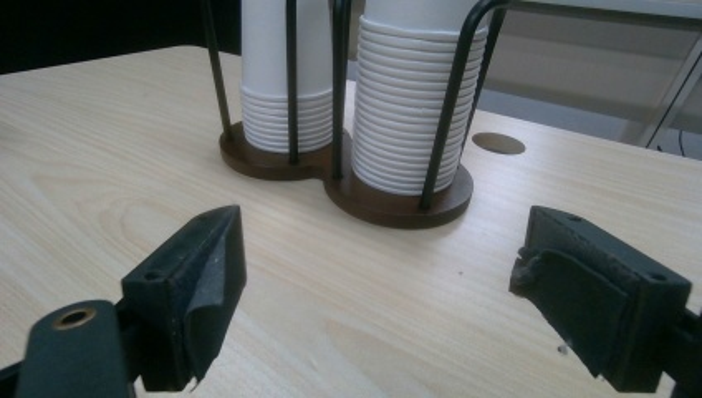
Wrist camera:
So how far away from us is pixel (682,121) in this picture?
roughly 1.260 m

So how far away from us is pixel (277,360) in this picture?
roughly 0.151 m

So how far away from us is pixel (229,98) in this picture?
roughly 0.400 m

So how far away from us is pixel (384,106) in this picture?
roughly 0.210 m

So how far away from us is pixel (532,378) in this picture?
roughly 0.150 m

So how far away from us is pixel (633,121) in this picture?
roughly 1.333 m

